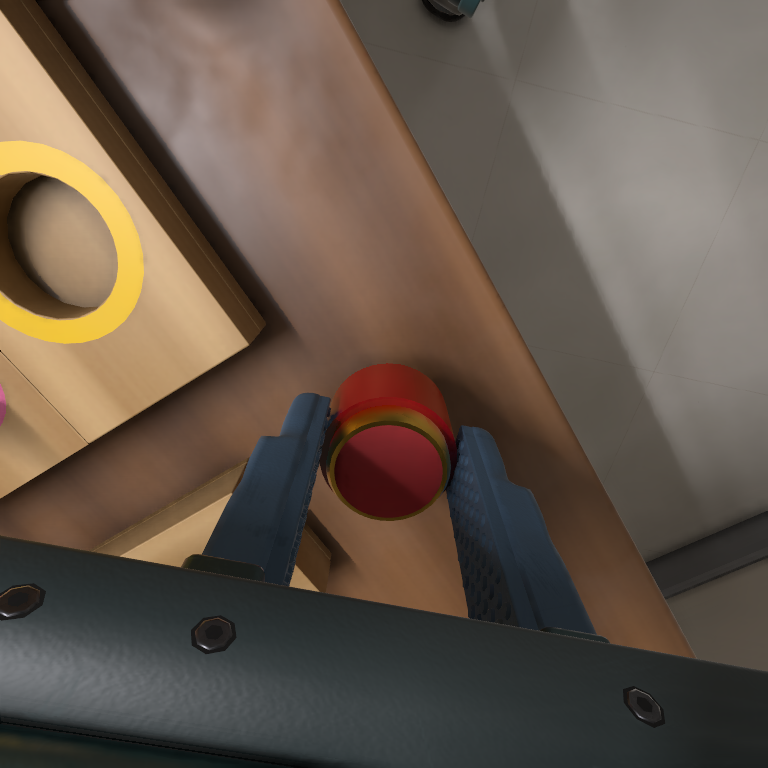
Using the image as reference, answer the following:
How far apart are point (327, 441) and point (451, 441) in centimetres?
3.5

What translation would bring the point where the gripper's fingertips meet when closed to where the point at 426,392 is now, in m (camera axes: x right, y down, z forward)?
(0.011, -0.014, -0.005)

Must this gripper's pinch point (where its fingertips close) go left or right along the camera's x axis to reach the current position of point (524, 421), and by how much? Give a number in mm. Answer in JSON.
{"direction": "right", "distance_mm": 54}

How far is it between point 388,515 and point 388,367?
0.045 metres

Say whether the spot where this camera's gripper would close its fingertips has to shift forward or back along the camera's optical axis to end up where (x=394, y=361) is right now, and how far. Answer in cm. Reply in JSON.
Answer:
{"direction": "forward", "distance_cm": 3.5}

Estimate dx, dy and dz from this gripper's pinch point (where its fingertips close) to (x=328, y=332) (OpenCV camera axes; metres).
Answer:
(-0.022, -0.036, 0.031)

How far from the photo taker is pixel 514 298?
96.4cm

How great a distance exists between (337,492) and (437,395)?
0.141ft

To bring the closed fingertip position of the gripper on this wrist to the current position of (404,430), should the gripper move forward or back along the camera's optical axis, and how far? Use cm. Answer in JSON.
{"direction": "back", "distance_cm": 2.1}

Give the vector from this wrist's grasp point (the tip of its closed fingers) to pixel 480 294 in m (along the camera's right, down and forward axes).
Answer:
(0.033, -0.049, 0.025)

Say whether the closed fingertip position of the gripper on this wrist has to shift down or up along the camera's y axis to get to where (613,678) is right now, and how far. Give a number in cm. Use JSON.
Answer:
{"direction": "down", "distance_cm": 1.9}

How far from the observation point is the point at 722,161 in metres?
0.867

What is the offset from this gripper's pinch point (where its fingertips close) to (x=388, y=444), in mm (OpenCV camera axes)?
(0, -1, -19)

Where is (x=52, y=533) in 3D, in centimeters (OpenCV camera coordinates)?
(-14.8, 6.7, 21.9)

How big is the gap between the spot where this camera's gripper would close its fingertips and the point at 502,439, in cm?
6.7

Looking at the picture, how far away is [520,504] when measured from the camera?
0.375 ft

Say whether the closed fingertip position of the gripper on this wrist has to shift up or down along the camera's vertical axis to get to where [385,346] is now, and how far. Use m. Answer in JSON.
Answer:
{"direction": "up", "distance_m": 0.031}

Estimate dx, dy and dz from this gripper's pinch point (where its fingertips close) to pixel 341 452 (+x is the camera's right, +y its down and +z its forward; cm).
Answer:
(-1.3, 0.2, -1.8)

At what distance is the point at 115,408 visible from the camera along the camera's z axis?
16.5 cm

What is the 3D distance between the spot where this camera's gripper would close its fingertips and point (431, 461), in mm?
21
